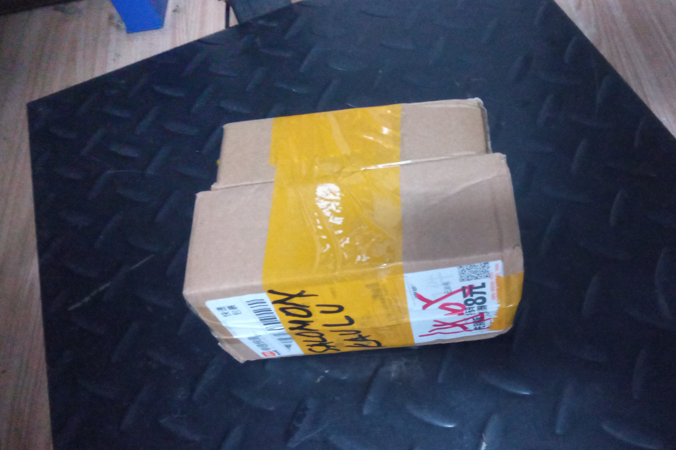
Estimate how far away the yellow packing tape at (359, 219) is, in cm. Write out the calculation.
Edge pixels: (262, 271), (520, 272)
Real size ≈ 13.9 cm
Apparent size = √((520 - 262)² + (272 - 271)²) = 258 px
Focal length ≈ 620 px
Distance from the camera = focal length × real size / apparent size = 620 × 13.9 / 258 = 33.4 cm
